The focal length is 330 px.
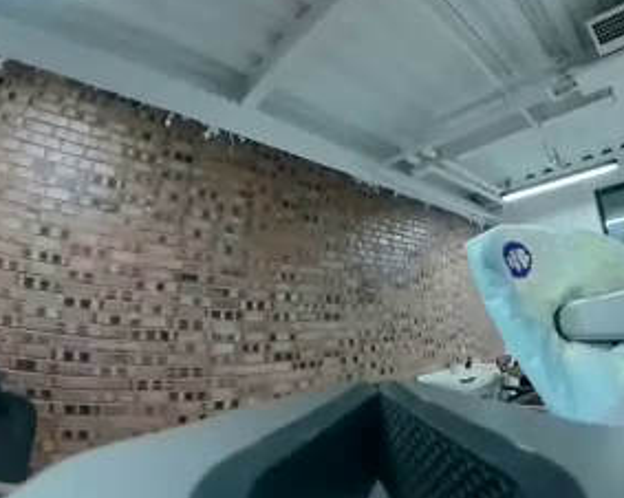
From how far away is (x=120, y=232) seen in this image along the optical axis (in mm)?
2263

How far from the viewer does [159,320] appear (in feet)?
7.502

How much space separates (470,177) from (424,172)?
2.479 ft

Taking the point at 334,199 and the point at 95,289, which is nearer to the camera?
the point at 95,289

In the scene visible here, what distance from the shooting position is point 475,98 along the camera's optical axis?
2.864m

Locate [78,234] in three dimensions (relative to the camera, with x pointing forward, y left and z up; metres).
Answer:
(2.100, 1.582, 0.067)

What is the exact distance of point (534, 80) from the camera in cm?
243.2

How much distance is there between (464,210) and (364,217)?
2.063 metres

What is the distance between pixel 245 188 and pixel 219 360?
1.426 meters

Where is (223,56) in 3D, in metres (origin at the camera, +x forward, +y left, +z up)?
(2.732, 0.860, 1.716)

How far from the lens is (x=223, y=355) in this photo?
248.8cm

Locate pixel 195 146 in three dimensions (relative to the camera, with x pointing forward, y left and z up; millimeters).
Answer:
(2703, 1001, 839)

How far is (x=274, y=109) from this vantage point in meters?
3.267

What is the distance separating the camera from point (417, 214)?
4.209 meters

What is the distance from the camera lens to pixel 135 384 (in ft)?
6.902

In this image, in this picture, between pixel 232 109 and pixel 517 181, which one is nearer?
pixel 232 109

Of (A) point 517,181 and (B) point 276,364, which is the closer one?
(B) point 276,364

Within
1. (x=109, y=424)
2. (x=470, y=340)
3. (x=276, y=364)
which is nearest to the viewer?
(x=109, y=424)

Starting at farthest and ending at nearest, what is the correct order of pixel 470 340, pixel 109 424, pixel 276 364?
pixel 470 340, pixel 276 364, pixel 109 424

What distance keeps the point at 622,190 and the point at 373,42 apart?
4543mm

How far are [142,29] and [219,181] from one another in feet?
4.931

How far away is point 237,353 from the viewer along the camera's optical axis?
2.552 metres

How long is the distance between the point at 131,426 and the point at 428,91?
3675 millimetres
